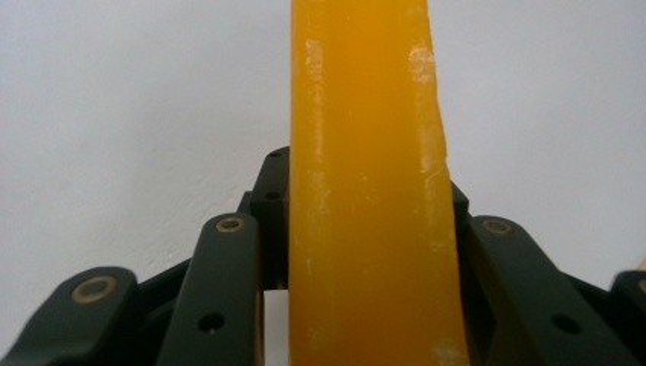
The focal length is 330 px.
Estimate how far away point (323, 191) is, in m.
0.074
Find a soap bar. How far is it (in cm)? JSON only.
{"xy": [375, 308], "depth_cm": 6.7}
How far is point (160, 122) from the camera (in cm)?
16.2
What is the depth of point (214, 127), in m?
0.163
